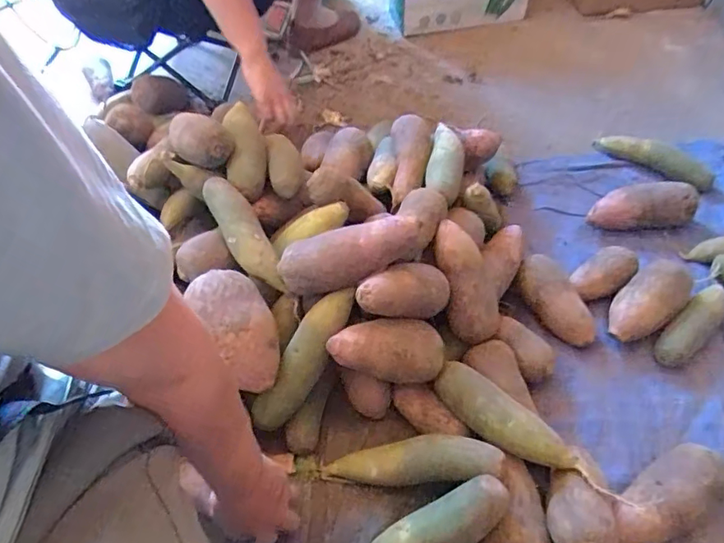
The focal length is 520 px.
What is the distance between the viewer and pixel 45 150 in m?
0.174

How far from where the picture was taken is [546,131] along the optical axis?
1.106m

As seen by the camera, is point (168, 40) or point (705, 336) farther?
point (168, 40)

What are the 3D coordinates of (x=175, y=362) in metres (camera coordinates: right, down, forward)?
(-0.116, 0.057, 0.322)

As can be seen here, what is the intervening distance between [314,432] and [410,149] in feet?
1.462

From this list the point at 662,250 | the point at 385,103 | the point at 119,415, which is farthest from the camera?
the point at 385,103

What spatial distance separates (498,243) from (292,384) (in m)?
0.384

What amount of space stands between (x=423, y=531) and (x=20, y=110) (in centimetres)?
55.5

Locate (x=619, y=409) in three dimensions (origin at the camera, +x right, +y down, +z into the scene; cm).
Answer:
(35.3, 19.0, 70.5)

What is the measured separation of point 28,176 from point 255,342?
44.9 centimetres

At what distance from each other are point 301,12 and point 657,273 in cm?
106.1

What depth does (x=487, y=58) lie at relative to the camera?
1265 millimetres

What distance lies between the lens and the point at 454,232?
27.12 inches

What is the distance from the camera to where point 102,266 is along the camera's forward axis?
214 mm

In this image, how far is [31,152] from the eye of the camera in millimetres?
169

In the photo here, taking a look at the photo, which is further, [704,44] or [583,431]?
[704,44]

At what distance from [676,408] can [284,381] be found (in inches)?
20.84

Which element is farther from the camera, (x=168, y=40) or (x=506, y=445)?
(x=168, y=40)

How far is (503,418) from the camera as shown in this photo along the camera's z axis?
601mm

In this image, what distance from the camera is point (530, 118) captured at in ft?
3.793

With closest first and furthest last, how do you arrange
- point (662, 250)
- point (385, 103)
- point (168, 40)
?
point (662, 250) < point (385, 103) < point (168, 40)

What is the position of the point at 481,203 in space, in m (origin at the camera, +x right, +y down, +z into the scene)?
(0.181, -0.102, 0.782)

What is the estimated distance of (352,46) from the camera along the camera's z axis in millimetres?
1320
